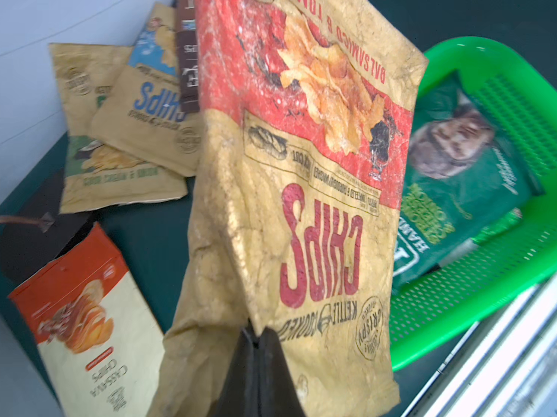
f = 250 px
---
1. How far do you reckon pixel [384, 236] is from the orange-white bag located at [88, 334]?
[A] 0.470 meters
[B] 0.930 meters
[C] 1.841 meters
A
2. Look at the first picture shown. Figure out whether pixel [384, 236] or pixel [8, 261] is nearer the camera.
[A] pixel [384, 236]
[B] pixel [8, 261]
A
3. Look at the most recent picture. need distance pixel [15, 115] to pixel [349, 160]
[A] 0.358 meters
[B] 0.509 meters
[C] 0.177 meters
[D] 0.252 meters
B
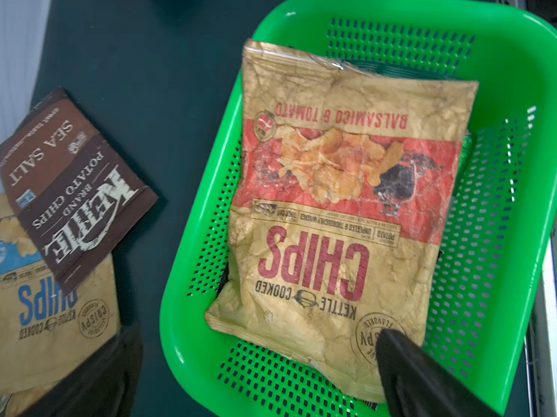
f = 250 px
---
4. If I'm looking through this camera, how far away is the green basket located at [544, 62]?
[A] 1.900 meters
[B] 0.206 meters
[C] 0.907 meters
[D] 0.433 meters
B
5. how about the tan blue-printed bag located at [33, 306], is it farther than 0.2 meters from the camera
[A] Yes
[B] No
A
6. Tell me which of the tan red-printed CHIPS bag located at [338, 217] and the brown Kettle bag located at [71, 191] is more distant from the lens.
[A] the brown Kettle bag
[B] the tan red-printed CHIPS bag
A
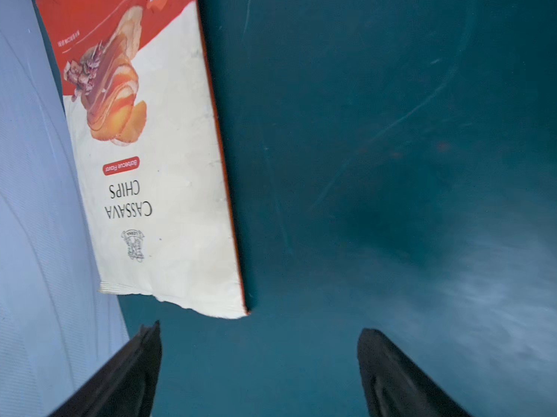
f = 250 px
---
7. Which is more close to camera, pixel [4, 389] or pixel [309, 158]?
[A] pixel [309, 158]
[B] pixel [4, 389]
A
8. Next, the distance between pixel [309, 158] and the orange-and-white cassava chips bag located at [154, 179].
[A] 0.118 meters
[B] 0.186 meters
A
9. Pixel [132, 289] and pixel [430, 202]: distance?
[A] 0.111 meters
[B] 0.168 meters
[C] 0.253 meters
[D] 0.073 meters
C
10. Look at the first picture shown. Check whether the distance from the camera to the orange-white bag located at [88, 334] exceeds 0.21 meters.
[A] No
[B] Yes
B
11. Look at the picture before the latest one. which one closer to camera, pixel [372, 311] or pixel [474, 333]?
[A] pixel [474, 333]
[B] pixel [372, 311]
A
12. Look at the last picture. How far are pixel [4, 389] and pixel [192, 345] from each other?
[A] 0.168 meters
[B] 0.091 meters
A
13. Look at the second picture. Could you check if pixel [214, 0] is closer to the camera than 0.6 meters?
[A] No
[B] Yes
B
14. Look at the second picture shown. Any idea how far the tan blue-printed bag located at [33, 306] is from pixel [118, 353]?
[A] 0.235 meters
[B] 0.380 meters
B
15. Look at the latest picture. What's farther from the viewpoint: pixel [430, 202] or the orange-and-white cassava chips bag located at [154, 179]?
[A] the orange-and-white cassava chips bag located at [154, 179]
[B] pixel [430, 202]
A
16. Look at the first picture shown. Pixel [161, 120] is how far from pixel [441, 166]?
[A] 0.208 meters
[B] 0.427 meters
B
